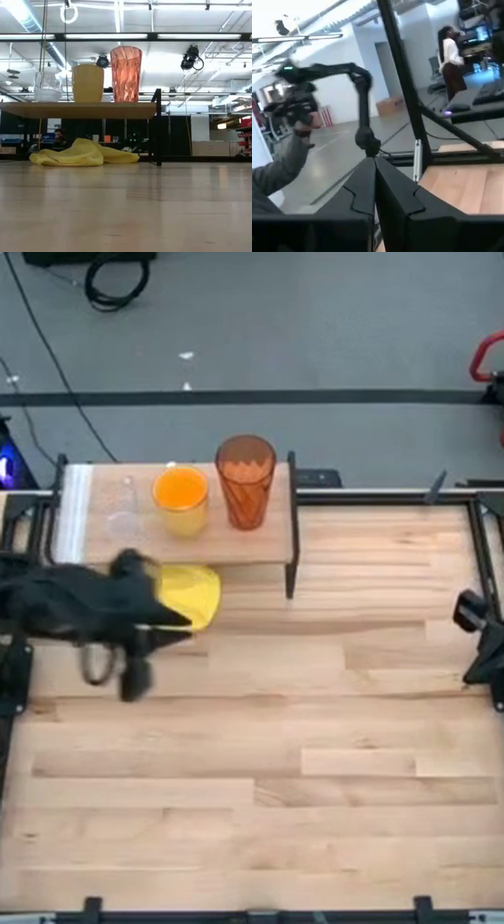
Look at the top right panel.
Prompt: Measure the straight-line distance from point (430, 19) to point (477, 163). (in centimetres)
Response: 515.0 centimeters

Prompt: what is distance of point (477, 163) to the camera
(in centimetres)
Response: 77.6 centimeters

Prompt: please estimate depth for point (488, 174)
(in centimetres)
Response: 69.9 centimeters

